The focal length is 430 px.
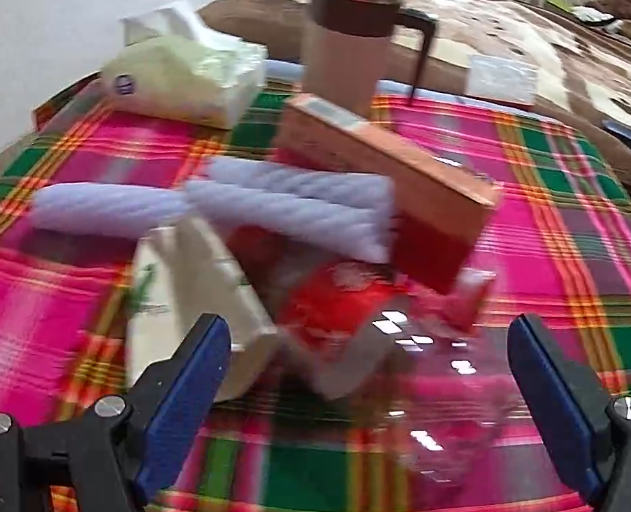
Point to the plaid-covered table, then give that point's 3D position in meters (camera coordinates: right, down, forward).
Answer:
(583,213), at (0.234, -0.033, 0.325)

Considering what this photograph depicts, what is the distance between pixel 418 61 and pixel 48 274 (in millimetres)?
336

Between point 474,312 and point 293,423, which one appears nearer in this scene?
point 293,423

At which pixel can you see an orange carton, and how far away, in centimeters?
(387, 171), 17.9 centimeters

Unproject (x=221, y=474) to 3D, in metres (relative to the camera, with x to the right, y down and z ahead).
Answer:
(-0.042, 0.095, 0.167)

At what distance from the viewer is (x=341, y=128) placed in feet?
0.608

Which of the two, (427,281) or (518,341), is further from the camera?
(427,281)

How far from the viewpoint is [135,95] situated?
13.38 inches

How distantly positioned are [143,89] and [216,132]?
7.9 centimetres

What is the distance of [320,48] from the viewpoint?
1.114 feet

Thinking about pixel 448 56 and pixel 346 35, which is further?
pixel 448 56

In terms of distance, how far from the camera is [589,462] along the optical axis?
6.2 cm

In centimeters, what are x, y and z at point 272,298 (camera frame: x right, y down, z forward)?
(-1.8, 1.8, 18.1)

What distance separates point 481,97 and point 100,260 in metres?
0.458

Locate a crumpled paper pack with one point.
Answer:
(192,304)

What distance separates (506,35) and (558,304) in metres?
1.020

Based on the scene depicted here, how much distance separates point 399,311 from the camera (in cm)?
17.0

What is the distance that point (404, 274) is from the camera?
0.670 feet

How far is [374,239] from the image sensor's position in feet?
0.549

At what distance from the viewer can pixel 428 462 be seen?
0.570 ft
